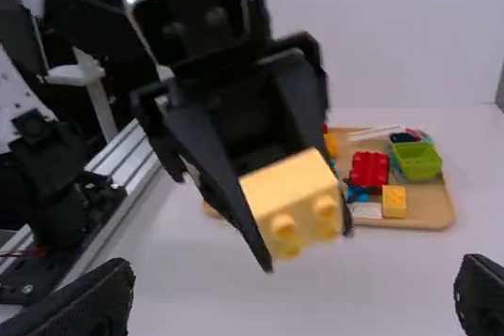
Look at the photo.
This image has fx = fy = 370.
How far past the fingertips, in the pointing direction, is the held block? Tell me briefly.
3.3 cm more.
